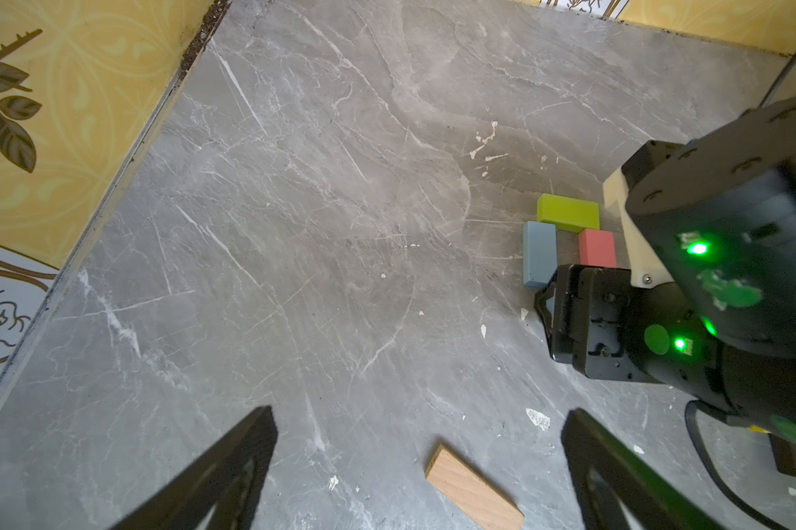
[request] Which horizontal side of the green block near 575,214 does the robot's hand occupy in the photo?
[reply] left
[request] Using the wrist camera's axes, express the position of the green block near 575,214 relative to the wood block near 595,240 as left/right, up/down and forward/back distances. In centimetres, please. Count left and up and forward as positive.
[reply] (1.5, 2.5, 0.9)
